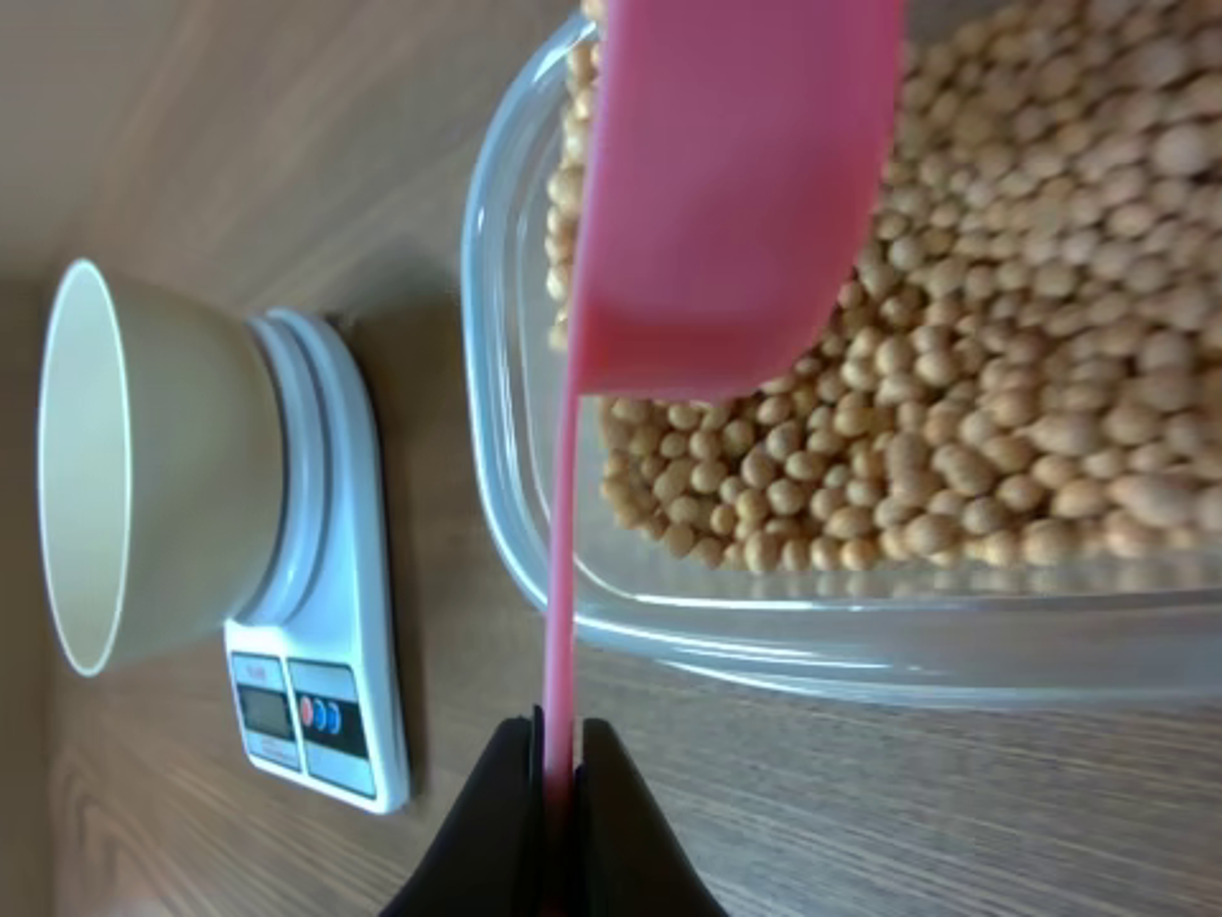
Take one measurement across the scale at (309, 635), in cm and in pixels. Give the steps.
True span ~ 21.3 cm
Edges: (279, 311), (324, 793)
Span in the image = sqrt((324 - 279)**2 + (793 - 311)**2) = 484 px
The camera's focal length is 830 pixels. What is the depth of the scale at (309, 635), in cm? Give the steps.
Distance = focal length * true span / span in the image = 830 * 21.3 / 484 = 36.5 cm
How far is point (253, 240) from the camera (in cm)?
46.5
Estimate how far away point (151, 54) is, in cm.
60.7
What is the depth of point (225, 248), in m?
0.502
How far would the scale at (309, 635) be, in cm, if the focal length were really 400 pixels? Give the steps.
Distance = focal length * true span / span in the image = 400 * 21.3 / 484 = 17.6 cm
